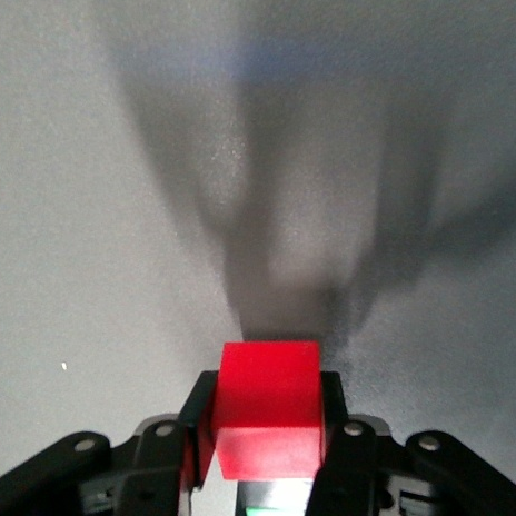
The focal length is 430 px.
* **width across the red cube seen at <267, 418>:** 3.4 centimeters
